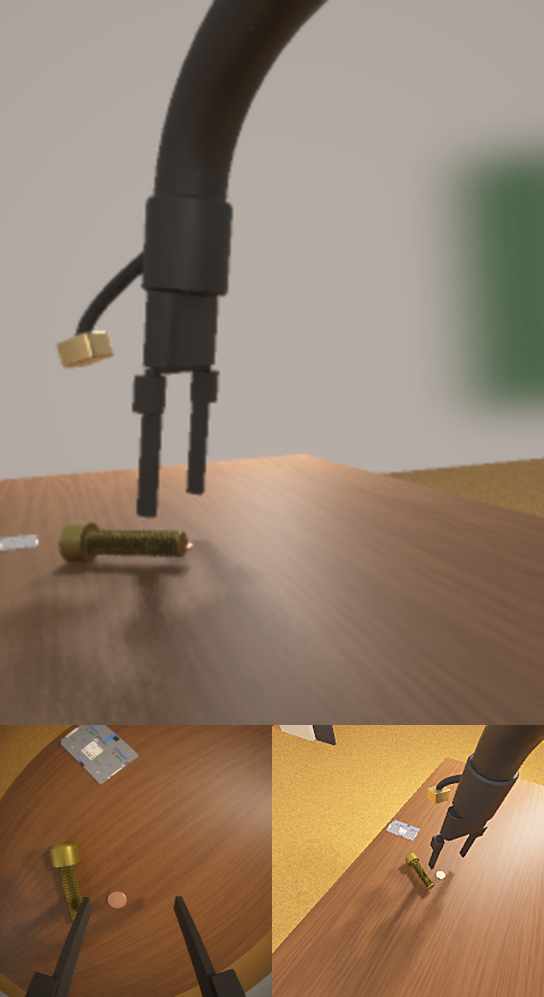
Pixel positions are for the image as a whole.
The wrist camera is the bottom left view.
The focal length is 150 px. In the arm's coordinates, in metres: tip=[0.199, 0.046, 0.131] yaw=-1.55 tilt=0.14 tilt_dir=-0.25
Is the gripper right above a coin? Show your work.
Coin: at (117, 899)
Where the gripper would land: (131, 889)
Offset right in the image ~ -0.017 m
Offset up in the image ~ -0.013 m
Image right, in the arm's axes = (cos(yaw), sin(yaw)) = (cos(-1.55), sin(-1.55)) = (0.021, -1.000)
Image up, in the arm's axes = (-sin(yaw), cos(yaw)) = (1.000, 0.021)
Move = offset right * image right + offset up * image up = -0.017 * (0.021, -1.000) + (-0.013) * (1.000, 0.021) = (-0.013, 0.017) m
New position = tip + move = (0.199, 0.046) + (-0.013, 0.017) = (0.186, 0.063) m
Distance to move = sqrt((-0.013)**2 + 0.017**2) = 0.021 m
Lined up (within 0.02 m)? 0.021 >= 0.02, so no
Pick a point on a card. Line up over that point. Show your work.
Card: at (98, 750)
Where the gripper would land: (131, 889)
Offset right in the image ~ -0.035 m
Offset up in the image ~ 0.160 m
Image right, in the arm's axes = (cos(yaw), sin(yaw)) = (cos(-1.55), sin(-1.55)) = (0.021, -1.000)
Image up, in the arm's axes = (-sin(yaw), cos(yaw)) = (1.000, 0.021)
Move = offset right * image right + offset up * image up = -0.035 * (0.021, -1.000) + 0.160 * (1.000, 0.021) = (0.159, 0.038) m
New position = tip + move = (0.199, 0.046) + (0.159, 0.038) = (0.358, 0.084) m
Distance to move = sqrt(0.159**2 + 0.038**2) = 0.163 m
Lined up before moving (within 0.02 m)? 0.163 >= 0.02, so no
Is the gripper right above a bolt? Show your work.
Bolt: at (68, 873)
Where the gripper would land: (131, 889)
Offset right in the image ~ -0.064 m
Offset up in the image ~ 0.027 m
Image right, in the arm's axes = (cos(yaw), sin(yaw)) = (cos(-1.55), sin(-1.55)) = (0.021, -1.000)
Image up, in the arm's axes = (-sin(yaw), cos(yaw)) = (1.000, 0.021)
Move = offset right * image right + offset up * image up = -0.064 * (0.021, -1.000) + 0.027 * (1.000, 0.021) = (0.026, 0.065) m
New position = tip + move = (0.199, 0.046) + (0.026, 0.065) = (0.225, 0.111) m
Distance to move = sqrt(0.026**2 + 0.065**2) = 0.070 m
Lined up (within 0.02 m)? 0.070 >= 0.02, so no
